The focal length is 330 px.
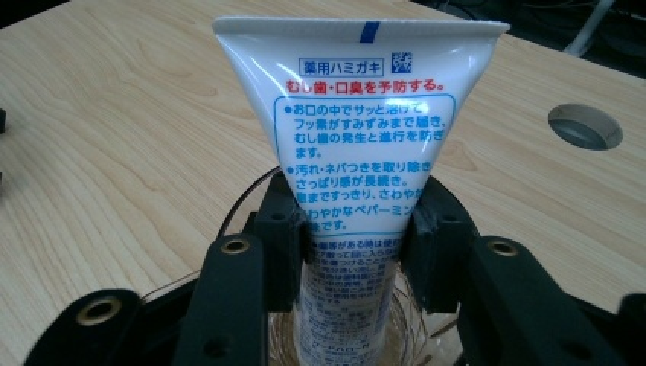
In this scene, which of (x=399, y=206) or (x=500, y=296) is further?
(x=399, y=206)

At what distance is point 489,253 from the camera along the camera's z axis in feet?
0.23

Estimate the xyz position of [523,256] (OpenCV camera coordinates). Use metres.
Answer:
(0.042, 0.015, 0.068)

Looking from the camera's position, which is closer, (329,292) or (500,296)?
(500,296)

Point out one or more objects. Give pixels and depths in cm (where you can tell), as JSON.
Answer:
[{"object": "glass", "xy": [407, 334]}, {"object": "tube", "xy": [363, 166], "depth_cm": 7.7}]

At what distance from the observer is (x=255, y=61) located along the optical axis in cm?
7.1

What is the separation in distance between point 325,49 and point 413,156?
3.1cm

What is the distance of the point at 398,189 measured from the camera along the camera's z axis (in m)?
0.08

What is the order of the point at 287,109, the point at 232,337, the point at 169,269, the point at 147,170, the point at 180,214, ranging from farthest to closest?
the point at 147,170
the point at 180,214
the point at 169,269
the point at 287,109
the point at 232,337

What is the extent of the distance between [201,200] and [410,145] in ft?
0.60

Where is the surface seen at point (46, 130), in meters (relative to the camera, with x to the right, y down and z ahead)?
(-0.233, -0.044, 0.278)

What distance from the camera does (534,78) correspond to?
0.928 feet

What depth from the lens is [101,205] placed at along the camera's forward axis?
230 millimetres

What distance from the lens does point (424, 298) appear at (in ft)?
0.26

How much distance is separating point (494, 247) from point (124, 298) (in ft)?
0.25

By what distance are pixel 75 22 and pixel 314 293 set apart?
46.0cm

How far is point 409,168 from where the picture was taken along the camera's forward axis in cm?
7.7

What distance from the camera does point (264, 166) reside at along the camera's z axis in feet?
0.79
